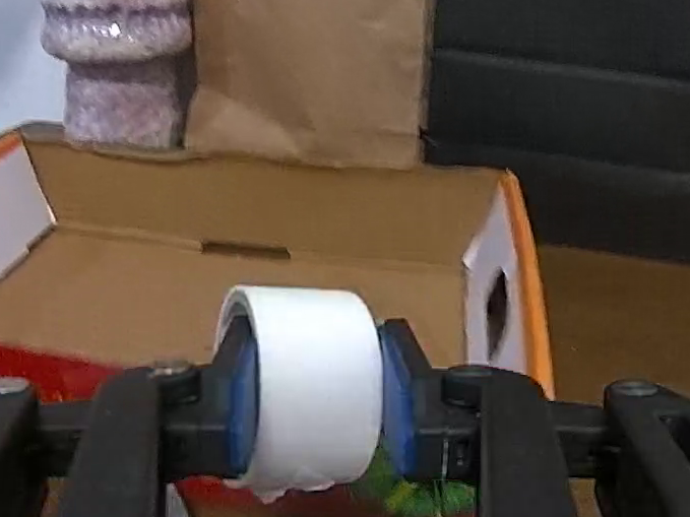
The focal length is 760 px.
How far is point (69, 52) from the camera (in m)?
0.607
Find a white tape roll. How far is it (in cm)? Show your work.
Location: (315, 338)
Opposite edges: (290, 288), (323, 488)
Span in pixels = √((323 − 290)² + (488 − 288)²) = 203 px
Real span ≈ 3.5 cm
Depth = focal length × real span / span in pixels = 760 × 3.5 / 203 = 13.1 cm
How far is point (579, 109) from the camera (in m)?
0.498
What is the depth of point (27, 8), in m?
0.780
